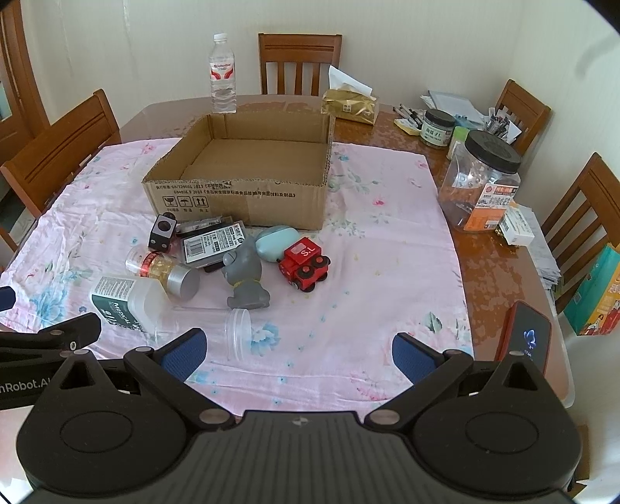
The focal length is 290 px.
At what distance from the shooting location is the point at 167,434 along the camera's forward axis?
47 mm

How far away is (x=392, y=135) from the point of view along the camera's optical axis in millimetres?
587

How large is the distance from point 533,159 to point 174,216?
4.773 feet

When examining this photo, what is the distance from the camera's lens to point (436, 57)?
1.019 meters

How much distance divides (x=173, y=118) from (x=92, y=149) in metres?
0.252

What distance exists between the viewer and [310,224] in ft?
1.222

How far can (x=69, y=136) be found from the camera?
0.520 meters

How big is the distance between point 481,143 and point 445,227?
0.469 ft

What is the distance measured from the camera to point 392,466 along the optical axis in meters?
0.041

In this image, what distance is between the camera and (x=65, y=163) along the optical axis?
529 mm

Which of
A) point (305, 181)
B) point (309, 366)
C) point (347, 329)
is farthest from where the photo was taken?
point (305, 181)

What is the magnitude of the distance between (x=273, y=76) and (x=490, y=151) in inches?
47.61

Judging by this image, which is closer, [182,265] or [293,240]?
[182,265]

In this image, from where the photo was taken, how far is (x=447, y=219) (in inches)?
16.35

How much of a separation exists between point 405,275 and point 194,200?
28.9cm

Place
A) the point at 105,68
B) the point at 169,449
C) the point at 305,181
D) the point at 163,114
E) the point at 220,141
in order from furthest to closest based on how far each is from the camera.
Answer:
the point at 105,68 → the point at 163,114 → the point at 220,141 → the point at 305,181 → the point at 169,449

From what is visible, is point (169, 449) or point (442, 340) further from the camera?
point (442, 340)

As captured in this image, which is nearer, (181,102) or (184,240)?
(184,240)

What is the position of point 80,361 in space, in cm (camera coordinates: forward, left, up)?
(6.8, 7.0, -3.0)

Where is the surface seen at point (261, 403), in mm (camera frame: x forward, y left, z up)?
(251, 37, -129)

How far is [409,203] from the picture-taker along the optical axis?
43.3 centimetres

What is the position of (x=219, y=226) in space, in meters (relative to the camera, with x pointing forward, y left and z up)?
(0.363, 0.104, 0.051)

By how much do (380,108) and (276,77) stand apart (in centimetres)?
74.8
